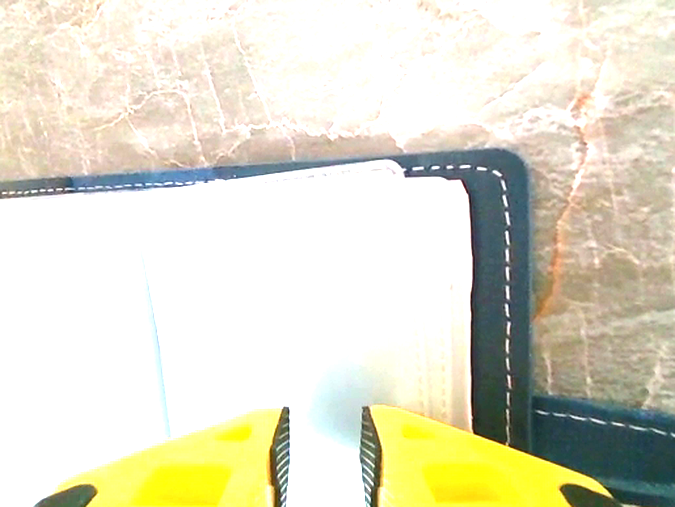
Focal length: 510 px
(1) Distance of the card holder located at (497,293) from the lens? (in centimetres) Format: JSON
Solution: {"answer_cm": 8.4}
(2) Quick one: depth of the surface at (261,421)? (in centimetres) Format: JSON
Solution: {"answer_cm": 8.3}
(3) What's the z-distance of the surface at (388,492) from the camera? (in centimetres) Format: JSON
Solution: {"answer_cm": 6.8}
